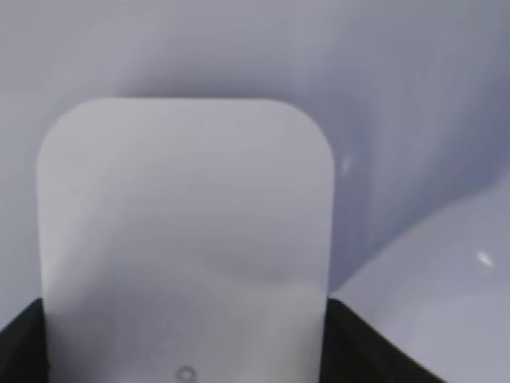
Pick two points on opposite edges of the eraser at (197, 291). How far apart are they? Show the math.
Physical size ≈ 6.3 cm
Edges: (41, 291), (326, 291)
Apparent size = 326 − 41 = 285 px
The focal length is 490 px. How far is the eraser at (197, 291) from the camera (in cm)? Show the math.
Distance from the camera = focal length × physical size / apparent size = 490 × 6.3 / 285 = 10.8 cm
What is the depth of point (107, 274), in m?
0.109
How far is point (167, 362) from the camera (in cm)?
11.3
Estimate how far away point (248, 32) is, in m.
0.115
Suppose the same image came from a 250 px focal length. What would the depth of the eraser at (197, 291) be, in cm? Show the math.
Distance from the camera = focal length × physical size / apparent size = 250 × 6.3 / 285 = 5.5 cm
